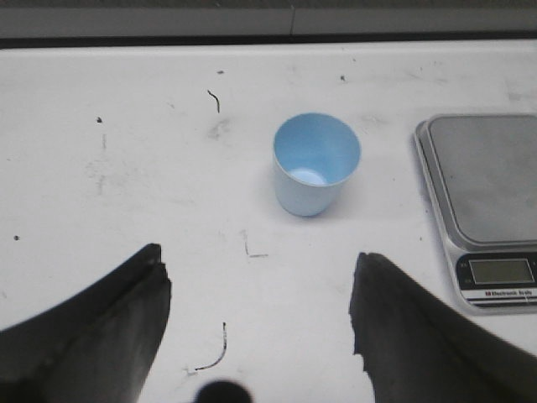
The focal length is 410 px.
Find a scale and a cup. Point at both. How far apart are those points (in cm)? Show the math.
Scale: pixel (487, 206), depth ≈ 37.7 cm
Cup: pixel (316, 164), depth ≈ 41.4 cm
Gap in the image plane ≈ 15.5 cm
Depth gap = 41.4 - 37.7 = 3.7 cm
Distance = √(gap in the image plane² + depth gap²) = √(15.5² + 3.7²) = 15.9 cm
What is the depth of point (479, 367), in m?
0.066
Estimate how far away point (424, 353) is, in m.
0.080
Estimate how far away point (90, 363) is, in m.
0.073
